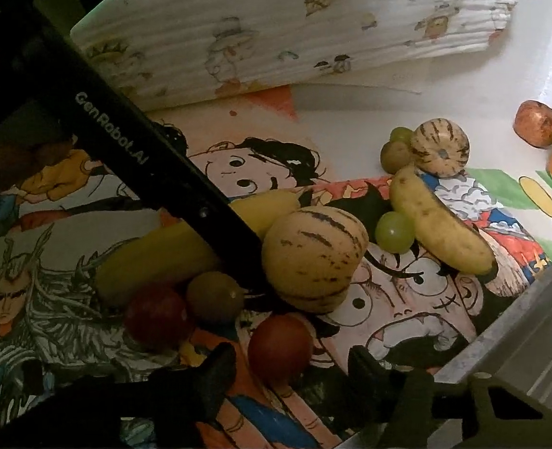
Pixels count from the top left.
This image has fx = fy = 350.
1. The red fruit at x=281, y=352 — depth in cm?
14.4 centimetres
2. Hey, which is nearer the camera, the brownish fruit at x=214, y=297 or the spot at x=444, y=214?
the brownish fruit at x=214, y=297
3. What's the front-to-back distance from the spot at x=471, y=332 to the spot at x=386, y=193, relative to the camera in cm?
8.8 centimetres
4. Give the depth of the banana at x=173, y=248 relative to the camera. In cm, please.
16.9 centimetres
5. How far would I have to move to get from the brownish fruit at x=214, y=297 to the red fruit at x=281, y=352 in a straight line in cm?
4.1 centimetres
